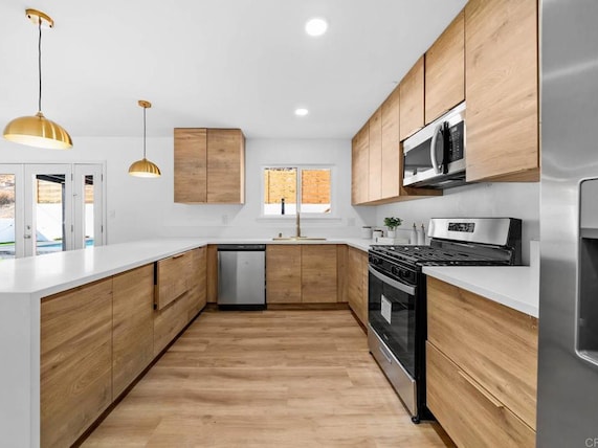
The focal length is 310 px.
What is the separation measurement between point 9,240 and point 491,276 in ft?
18.4

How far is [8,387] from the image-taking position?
3.59 ft

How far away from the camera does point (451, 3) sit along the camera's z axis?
1714mm

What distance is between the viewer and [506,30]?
4.56ft

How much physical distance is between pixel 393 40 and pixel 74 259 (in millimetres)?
2476

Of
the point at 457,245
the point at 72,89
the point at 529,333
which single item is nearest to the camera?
the point at 529,333

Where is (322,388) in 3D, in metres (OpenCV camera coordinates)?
(0.15, 1.07, 2.00)

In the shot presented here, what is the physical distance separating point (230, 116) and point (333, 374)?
2811 mm

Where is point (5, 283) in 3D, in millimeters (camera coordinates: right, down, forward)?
(-1196, 241, 1219)

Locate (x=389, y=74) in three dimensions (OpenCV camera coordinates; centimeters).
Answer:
(73, -121, 252)

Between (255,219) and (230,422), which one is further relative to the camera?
(255,219)

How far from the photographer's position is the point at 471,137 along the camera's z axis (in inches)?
65.0

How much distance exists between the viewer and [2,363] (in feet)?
3.60

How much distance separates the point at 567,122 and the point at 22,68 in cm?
340

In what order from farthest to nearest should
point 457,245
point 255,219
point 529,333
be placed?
point 255,219 → point 457,245 → point 529,333

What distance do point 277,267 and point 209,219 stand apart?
1.34 meters

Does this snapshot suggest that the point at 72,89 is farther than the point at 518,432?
Yes

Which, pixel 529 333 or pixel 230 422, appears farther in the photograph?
pixel 230 422

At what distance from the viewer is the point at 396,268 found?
1.93 metres

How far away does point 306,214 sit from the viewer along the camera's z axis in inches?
177

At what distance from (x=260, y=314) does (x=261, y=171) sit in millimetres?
2007

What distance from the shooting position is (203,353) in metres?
2.52

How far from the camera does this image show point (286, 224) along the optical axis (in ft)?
14.6
